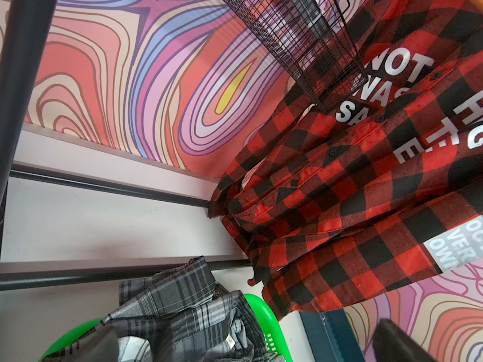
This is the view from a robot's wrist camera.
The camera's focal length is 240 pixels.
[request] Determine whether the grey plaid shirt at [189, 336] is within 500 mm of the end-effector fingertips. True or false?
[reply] True.
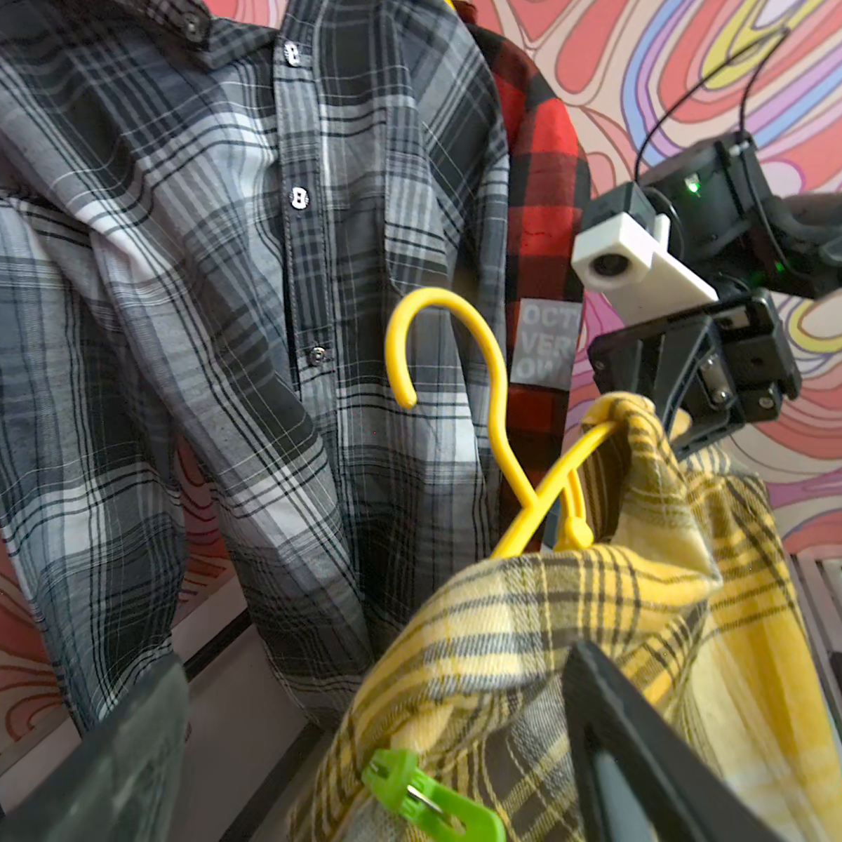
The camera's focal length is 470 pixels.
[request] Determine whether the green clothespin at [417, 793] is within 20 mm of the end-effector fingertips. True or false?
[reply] False.
